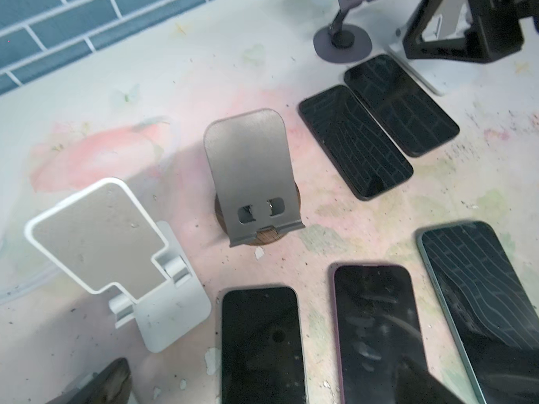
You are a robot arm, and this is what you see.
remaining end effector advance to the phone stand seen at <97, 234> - 3.5 in
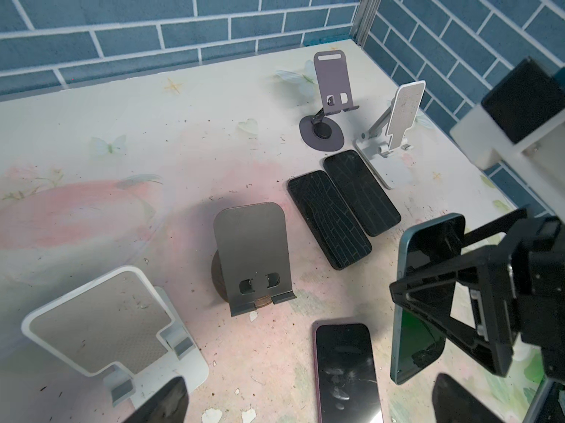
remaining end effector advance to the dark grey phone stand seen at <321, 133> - 15.9 in
